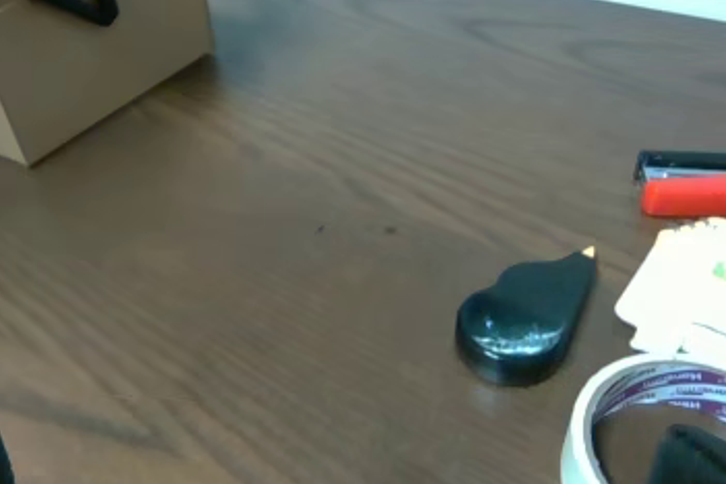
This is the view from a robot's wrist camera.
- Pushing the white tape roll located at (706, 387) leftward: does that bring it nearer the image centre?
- yes
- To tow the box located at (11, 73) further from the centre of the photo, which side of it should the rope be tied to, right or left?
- left
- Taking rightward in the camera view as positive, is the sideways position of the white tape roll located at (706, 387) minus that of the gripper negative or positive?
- positive
